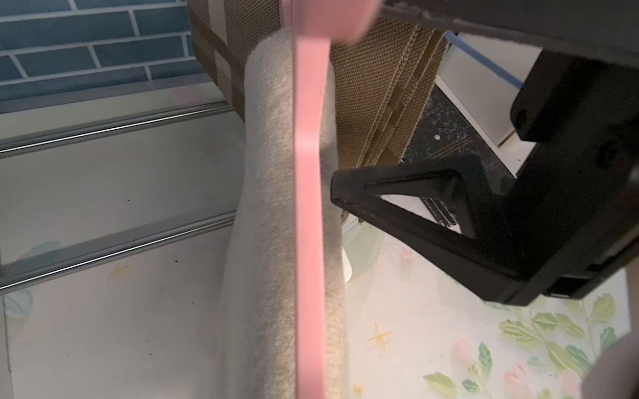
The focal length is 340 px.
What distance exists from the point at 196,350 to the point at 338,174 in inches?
11.52

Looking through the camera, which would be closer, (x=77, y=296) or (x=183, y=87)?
(x=77, y=296)

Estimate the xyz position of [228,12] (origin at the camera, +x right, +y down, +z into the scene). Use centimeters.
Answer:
(-8.4, -15.7, 32.1)

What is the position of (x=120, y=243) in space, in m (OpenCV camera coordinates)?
(-0.237, 0.050, 0.398)

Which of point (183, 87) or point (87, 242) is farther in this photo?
point (183, 87)

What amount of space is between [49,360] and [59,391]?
31 millimetres

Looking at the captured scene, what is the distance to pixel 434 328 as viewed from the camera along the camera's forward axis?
431mm

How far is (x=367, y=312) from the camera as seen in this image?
0.422m

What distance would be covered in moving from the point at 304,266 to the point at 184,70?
56.5cm

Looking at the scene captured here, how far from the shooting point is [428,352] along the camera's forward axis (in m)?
0.416

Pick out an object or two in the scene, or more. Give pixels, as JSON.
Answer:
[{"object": "scarf", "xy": [270, 239]}]

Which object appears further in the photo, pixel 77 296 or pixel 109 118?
pixel 109 118

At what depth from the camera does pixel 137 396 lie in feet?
1.099

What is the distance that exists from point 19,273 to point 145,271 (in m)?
0.130

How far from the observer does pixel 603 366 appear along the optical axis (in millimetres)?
94

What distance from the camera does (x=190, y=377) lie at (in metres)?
0.352

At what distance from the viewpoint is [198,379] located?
1.158ft

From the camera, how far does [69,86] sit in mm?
503
